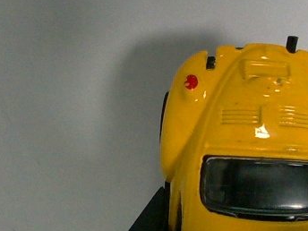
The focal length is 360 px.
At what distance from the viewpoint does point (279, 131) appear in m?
0.071

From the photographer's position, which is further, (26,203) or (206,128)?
(26,203)

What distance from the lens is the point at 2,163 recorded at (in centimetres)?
16.1

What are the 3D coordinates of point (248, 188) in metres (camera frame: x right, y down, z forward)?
(0.019, 0.014, 0.069)

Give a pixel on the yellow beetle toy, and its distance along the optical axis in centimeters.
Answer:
(259, 132), 7.1 centimeters

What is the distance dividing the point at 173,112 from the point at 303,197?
0.033 meters

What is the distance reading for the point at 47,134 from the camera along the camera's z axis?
15.1cm

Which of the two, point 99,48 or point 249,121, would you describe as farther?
point 99,48

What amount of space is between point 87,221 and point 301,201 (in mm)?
118

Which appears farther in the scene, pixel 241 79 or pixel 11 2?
pixel 11 2

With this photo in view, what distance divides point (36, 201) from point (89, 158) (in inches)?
1.42

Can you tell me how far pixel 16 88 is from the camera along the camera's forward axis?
0.478 ft

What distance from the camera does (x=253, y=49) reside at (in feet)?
0.261

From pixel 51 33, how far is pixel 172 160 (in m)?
0.080

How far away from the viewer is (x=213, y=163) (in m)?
0.071

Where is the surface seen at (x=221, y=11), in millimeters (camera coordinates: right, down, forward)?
(23, -36, 121)

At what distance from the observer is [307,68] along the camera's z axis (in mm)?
77

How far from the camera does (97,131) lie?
14.6 cm
